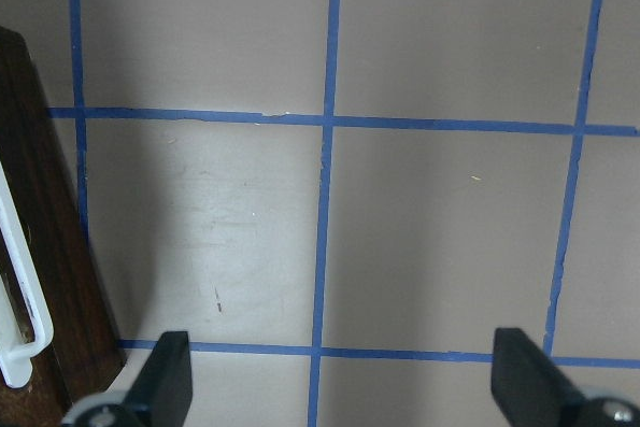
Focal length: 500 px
vertical aim offset for the handle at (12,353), gripper frame:
87 millimeters down
forward distance from the gripper tips along the gripper's pointing direction to the handle:
159 millimeters
the handle lateral offset relative to the gripper:
211 millimeters left
